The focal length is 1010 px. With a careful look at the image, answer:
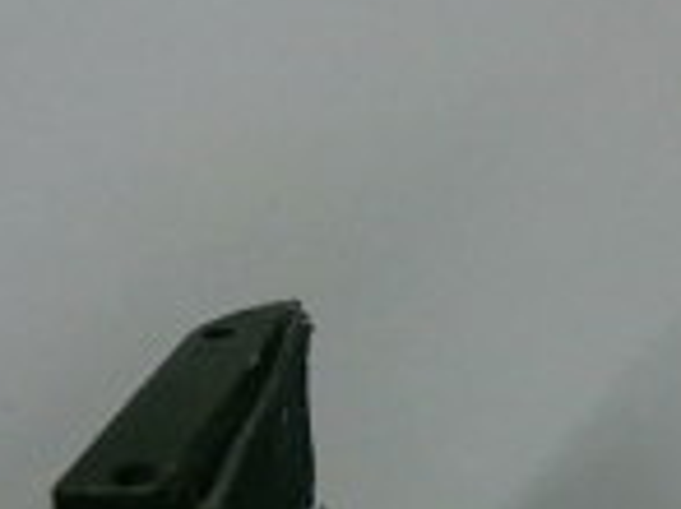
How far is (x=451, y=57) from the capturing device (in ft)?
0.747

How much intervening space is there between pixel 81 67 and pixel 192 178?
37 mm

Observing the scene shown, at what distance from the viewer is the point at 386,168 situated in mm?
217

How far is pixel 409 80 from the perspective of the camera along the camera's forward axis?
22.6 cm

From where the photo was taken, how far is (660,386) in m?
0.193

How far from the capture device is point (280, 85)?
227 mm

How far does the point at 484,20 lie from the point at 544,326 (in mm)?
75

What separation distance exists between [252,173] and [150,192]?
2.1cm

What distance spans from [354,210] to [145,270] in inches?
1.69

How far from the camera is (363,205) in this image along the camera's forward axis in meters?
0.214

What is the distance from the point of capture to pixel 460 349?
0.656 ft

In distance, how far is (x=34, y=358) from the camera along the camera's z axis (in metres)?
0.203

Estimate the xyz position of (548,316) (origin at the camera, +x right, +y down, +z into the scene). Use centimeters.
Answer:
(4.3, 1.3, 20.2)

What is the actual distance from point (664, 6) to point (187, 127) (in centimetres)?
11.2

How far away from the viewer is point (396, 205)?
21.4 cm

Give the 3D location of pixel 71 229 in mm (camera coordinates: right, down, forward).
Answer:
(-52, -5, 214)

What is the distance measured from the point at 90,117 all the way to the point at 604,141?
0.110 m

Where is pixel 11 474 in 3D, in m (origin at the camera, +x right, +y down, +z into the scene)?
(-0.058, 0.040, 0.195)
